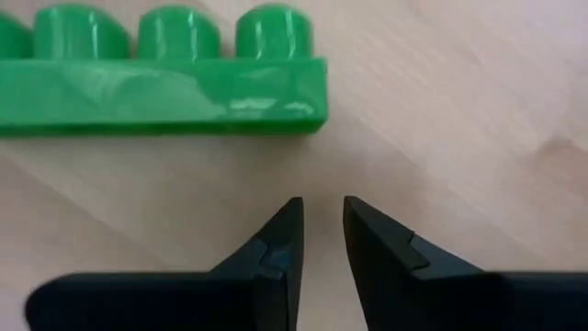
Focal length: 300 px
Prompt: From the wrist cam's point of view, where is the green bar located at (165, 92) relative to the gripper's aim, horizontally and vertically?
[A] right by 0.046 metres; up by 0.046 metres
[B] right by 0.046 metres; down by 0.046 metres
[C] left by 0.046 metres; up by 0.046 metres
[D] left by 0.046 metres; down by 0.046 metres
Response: [C] left by 0.046 metres; up by 0.046 metres

